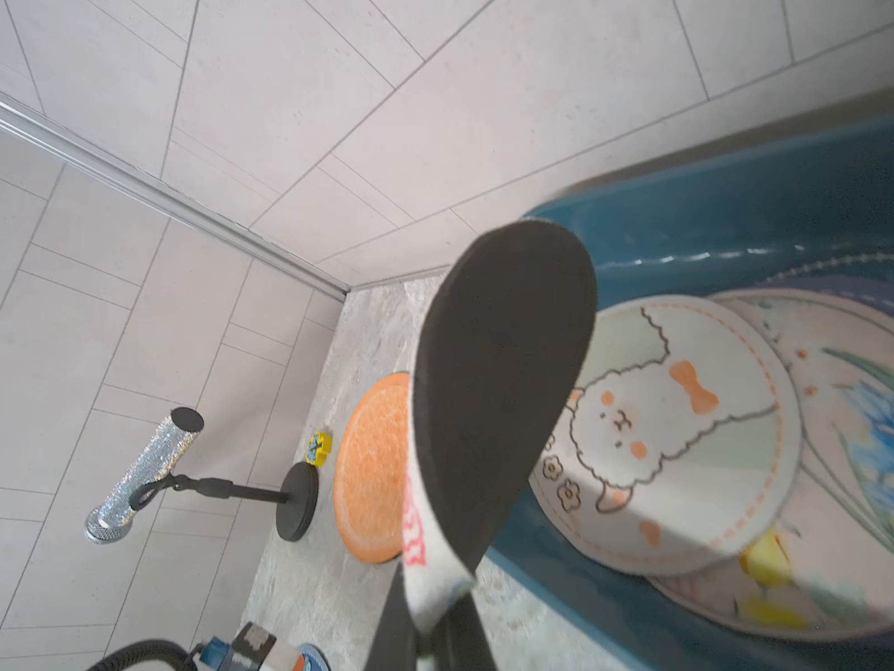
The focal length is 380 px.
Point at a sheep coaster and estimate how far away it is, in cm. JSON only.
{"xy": [663, 430], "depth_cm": 24.3}
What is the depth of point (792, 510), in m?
0.20
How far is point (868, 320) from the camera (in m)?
0.20
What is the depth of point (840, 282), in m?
0.21
